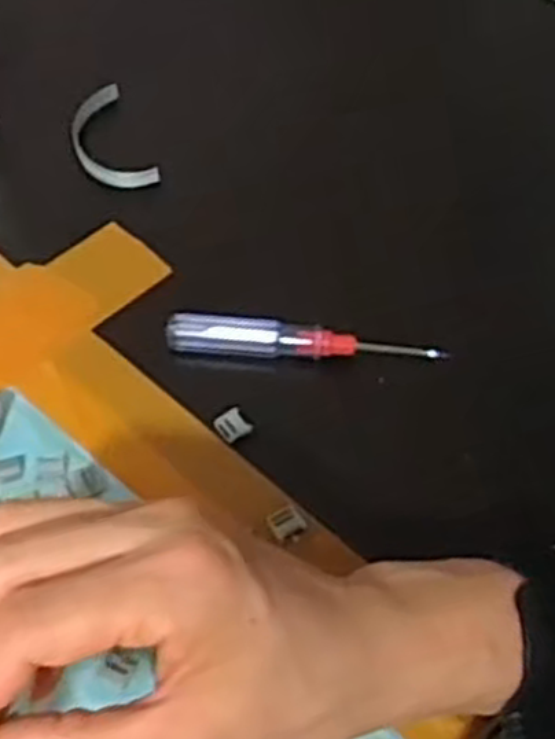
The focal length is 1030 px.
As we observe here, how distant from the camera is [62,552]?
0.930 ft

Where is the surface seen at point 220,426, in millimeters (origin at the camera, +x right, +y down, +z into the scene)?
(-23, 24, 439)

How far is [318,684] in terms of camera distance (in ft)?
0.958

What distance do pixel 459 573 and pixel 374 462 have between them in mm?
115

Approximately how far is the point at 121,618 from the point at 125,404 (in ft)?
0.598

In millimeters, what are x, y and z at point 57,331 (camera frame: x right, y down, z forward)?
(-95, -17, 460)

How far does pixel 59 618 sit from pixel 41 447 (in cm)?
16.9

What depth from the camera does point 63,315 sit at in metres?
0.463

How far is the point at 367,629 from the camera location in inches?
11.88

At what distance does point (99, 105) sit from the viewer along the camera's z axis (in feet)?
1.751

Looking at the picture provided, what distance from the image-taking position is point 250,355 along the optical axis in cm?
45.9

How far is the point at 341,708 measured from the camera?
29.5 cm

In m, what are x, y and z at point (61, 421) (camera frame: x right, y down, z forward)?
(-0.089, 0.021, 0.440)

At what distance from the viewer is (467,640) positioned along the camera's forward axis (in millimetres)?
306

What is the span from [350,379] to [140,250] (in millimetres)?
117

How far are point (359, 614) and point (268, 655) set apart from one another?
0.109 feet

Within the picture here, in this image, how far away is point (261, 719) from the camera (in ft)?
0.943
